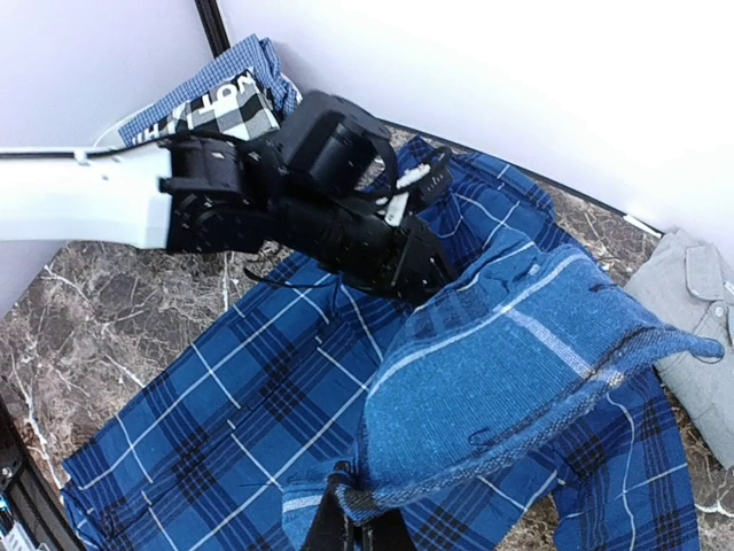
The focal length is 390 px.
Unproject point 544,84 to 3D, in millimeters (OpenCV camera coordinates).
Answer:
(241, -246, 424)

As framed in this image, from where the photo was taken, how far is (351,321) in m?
0.399

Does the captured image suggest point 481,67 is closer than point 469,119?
Yes

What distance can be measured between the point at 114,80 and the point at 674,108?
84.7 cm

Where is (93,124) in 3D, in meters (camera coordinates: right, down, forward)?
(-0.464, -0.267, 0.549)

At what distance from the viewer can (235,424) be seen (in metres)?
0.353

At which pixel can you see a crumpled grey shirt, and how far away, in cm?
(688, 287), 35.0 cm

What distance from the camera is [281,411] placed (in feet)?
1.174

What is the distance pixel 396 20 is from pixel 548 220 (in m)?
0.343

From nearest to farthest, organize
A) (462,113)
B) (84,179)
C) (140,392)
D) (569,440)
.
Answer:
(84,179), (569,440), (140,392), (462,113)

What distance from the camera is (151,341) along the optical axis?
1.389ft

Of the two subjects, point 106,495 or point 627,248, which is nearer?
point 106,495

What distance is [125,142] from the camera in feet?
1.888

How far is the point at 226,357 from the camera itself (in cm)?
38.6

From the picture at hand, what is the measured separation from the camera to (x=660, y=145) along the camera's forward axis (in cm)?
37.7

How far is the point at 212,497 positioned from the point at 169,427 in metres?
0.085

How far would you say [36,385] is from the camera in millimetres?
399

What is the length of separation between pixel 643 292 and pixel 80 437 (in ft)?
2.217
